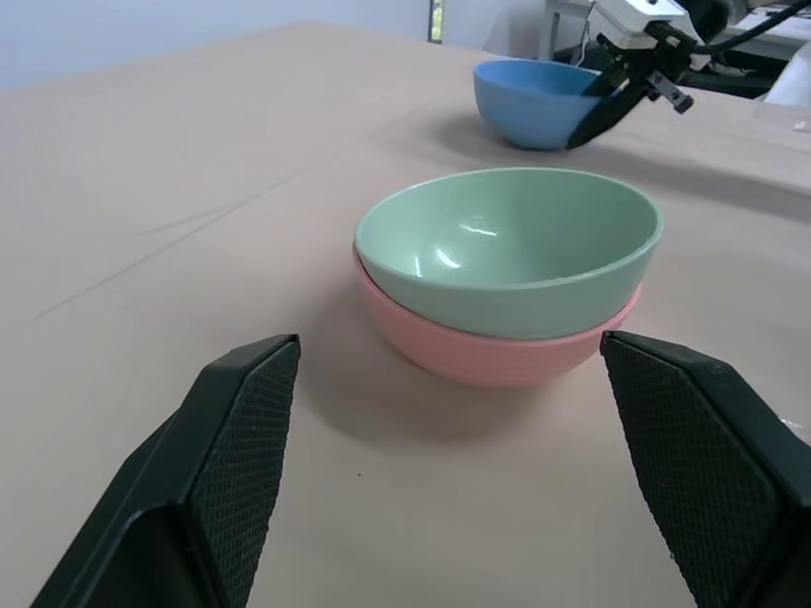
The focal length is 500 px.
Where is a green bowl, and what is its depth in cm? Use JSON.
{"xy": [527, 252], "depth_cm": 27.5}
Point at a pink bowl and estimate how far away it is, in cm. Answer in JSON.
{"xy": [463, 357], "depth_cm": 20.0}
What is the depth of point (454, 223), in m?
0.280
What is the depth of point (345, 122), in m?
0.491
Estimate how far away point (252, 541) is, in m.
0.074
